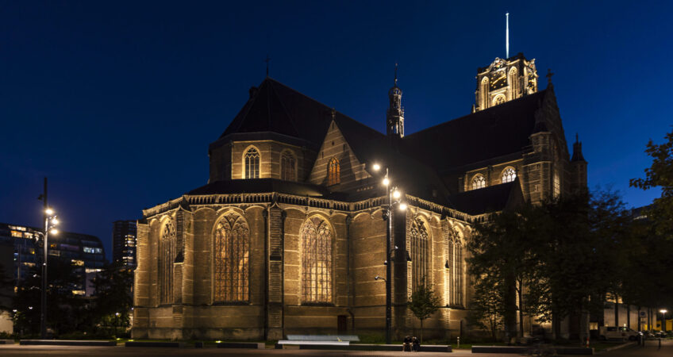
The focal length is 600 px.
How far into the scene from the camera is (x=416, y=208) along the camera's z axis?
45312 mm

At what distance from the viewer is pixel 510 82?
78.4 metres

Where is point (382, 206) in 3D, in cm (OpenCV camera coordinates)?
(332, 205, 4388)

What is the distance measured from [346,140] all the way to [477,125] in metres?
18.1

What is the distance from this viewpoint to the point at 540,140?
5322 cm

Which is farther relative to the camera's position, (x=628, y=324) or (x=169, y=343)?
(x=628, y=324)

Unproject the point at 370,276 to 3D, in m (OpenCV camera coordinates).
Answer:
(2.49, 7.25, 44.66)

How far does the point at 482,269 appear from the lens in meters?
39.2

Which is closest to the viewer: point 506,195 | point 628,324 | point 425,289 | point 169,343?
point 169,343

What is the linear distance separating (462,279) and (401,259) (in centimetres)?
993

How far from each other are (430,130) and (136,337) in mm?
36785

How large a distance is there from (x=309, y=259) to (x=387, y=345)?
14.9m

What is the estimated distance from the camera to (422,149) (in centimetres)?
6353

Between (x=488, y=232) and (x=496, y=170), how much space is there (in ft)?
58.7

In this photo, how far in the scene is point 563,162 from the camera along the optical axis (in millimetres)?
57625

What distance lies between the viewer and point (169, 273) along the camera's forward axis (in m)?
45.4

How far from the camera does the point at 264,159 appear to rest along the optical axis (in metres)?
51.9

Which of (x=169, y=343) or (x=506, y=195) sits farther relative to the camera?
(x=506, y=195)

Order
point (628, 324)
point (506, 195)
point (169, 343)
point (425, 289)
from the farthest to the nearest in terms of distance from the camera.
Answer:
point (628, 324) → point (506, 195) → point (425, 289) → point (169, 343)

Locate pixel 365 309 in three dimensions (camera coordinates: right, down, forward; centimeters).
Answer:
(214, 964, 4456)

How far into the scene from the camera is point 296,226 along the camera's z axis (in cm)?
4400

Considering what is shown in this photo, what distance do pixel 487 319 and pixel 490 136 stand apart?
19112 mm

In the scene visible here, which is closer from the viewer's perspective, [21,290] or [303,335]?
[303,335]
